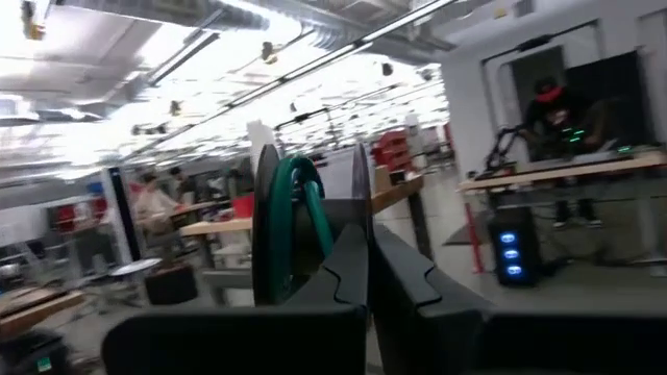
Question: Need the closer of the disc at 273,225 and the spot at 403,122 to the camera.
A. the disc at 273,225 B. the spot at 403,122
Answer: A. the disc at 273,225

Question: Out of the spot at 623,150 and the spot at 516,138, which one is the farther away?
A. the spot at 516,138 B. the spot at 623,150
Answer: A. the spot at 516,138

Question: How far does the camera sit from the spot at 290,252?
A. 0.42 m B. 0.27 m C. 0.11 m D. 0.17 m
Answer: C. 0.11 m

Question: distance from camera to the spot at 126,48?
A. 3.83 m B. 2.67 m
Answer: A. 3.83 m

Question: What is the depth value of the spot at 100,73?
A. 4.23 m B. 8.21 m
Answer: A. 4.23 m

